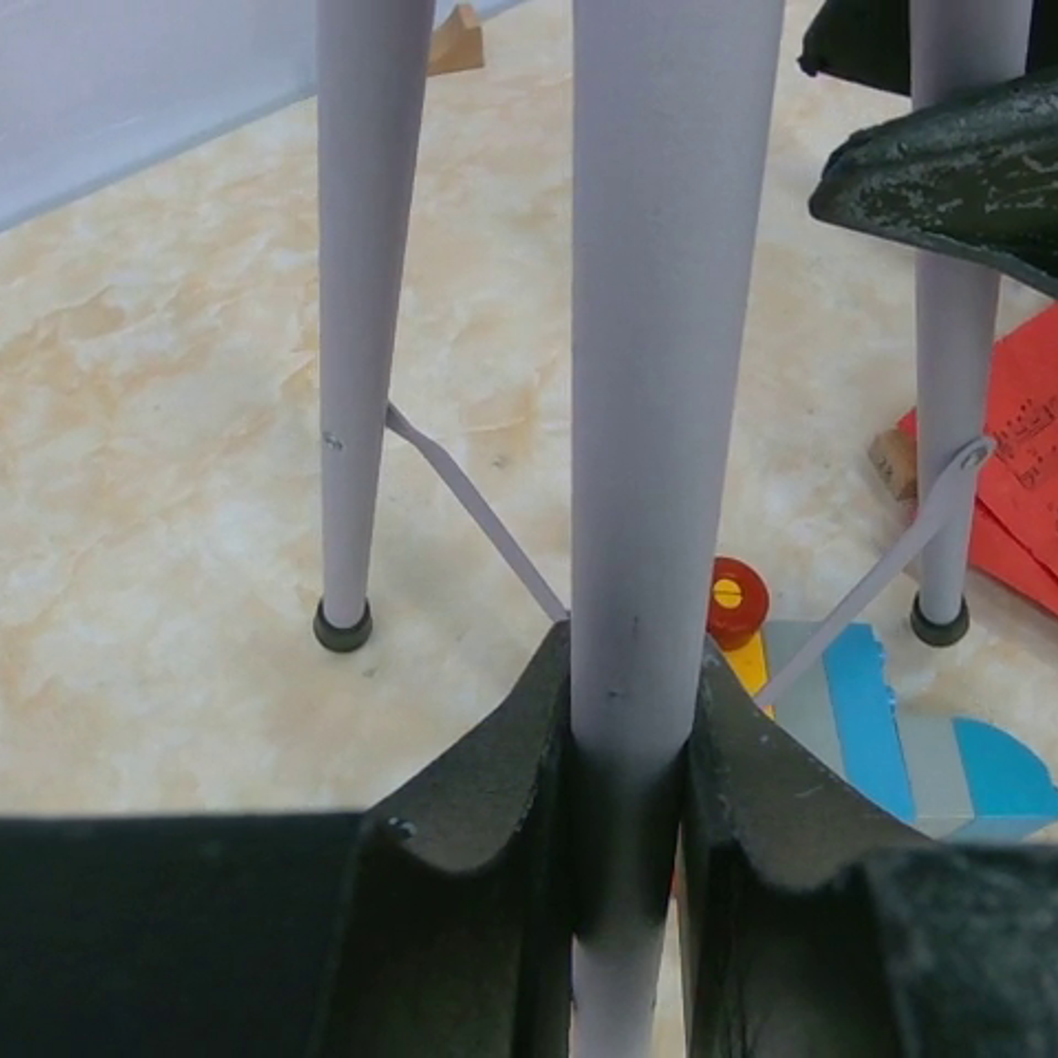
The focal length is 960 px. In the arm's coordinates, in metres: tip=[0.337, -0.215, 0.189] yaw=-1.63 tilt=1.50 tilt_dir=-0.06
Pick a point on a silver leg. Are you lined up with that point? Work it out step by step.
Silver leg: at (673, 56)
Spot straight below the gripper: (623, 925)
Gap right in the picture ≈ 0.001 m
Gap up in the picture ≈ -0.013 m, ignoring height (the point only appears above the landing spot because of the viewpoint)
Picture right, in the arm's axes = (cos(yaw), sin(yaw)) = (cos(-1.63), sin(-1.63)) = (-0.059, -0.998)
Picture up, in the arm's axes = (-sin(yaw), cos(yaw)) = (0.998, -0.059)
Move = gap right × picture right + gap up × picture up = 0.001 × (-0.059, -0.998) + (-0.013) × (0.998, -0.059) = (-0.013, 0.000) m
Goal = tip + move = (0.337, -0.215) + (-0.013, 0.000) = (0.324, -0.215) m
Length of the move = √((-0.013)² + 0.000²) = 0.013 m
Lined up (within 0.02 m)? 0.013 < 0.02, so yes
